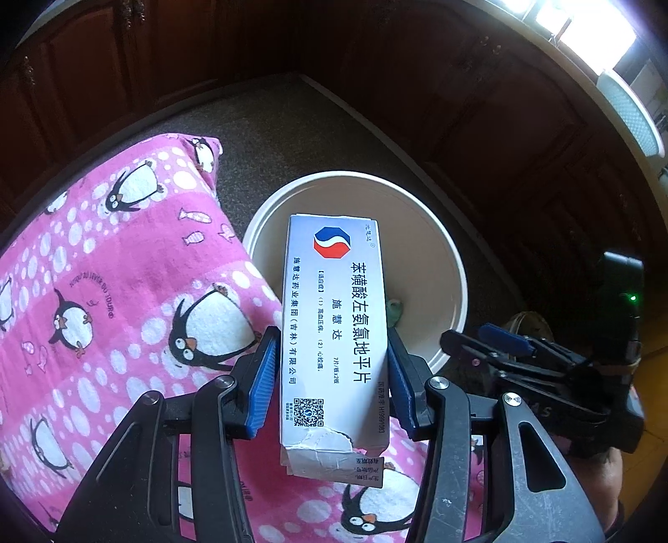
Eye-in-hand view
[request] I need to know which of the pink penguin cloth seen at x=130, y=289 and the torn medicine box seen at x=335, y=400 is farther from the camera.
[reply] pink penguin cloth
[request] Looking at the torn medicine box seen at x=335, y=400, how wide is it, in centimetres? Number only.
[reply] 4.3
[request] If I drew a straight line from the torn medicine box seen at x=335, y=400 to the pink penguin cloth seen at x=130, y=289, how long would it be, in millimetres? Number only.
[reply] 141
